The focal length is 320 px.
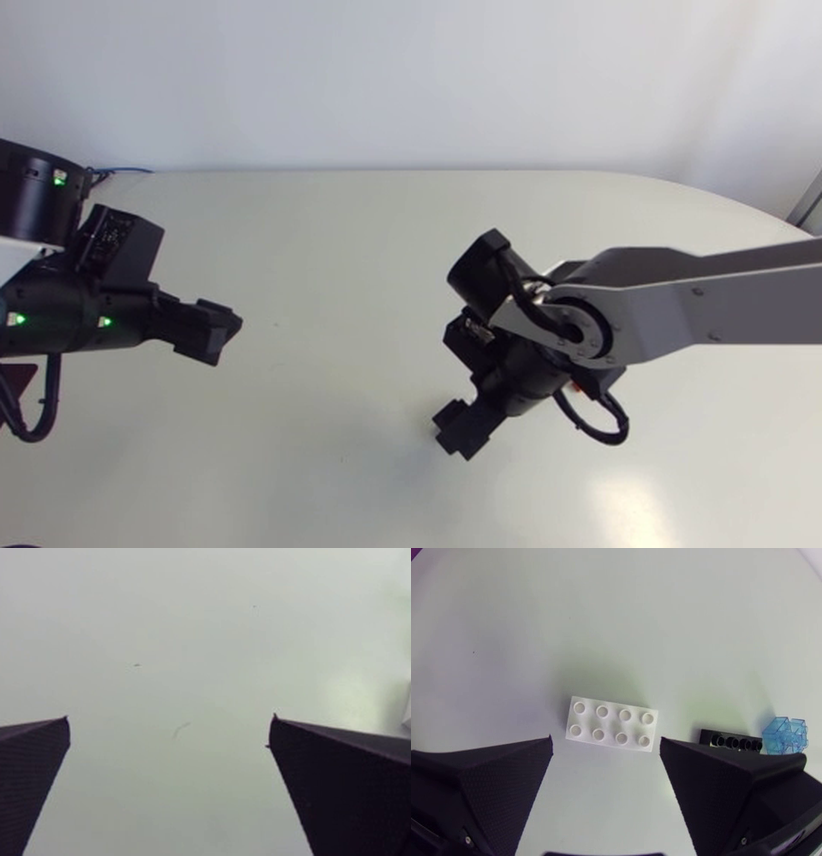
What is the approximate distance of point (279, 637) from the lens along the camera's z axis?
330mm

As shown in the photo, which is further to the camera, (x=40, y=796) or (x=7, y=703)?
(x=7, y=703)

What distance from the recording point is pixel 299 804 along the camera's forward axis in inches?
3.75

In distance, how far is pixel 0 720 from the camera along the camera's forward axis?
0.270 m

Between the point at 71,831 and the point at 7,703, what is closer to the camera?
the point at 71,831

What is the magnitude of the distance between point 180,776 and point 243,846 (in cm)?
8.2

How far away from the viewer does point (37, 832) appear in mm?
234

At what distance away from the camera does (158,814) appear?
25.3cm

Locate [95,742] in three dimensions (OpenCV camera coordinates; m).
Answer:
(-0.097, 0.039, 0.272)

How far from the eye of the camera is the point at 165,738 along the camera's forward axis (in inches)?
10.98

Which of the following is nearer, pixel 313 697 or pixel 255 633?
pixel 313 697

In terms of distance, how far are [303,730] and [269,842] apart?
194mm

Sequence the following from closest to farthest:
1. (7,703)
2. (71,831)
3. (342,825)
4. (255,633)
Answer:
(342,825) → (71,831) → (7,703) → (255,633)

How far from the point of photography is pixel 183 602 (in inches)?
13.42

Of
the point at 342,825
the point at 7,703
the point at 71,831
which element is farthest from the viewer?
the point at 7,703

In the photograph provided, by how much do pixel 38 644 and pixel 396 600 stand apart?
1.493 feet

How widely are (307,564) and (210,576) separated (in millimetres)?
137

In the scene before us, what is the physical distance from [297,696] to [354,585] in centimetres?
19.2

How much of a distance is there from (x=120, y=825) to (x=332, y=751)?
215mm

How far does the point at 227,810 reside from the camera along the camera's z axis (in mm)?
258

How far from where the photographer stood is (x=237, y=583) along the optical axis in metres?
0.356

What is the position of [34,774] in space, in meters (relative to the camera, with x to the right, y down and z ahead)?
(-0.048, 0.023, 0.082)

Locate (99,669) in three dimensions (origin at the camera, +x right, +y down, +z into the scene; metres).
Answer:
(-0.104, -0.030, 0.301)
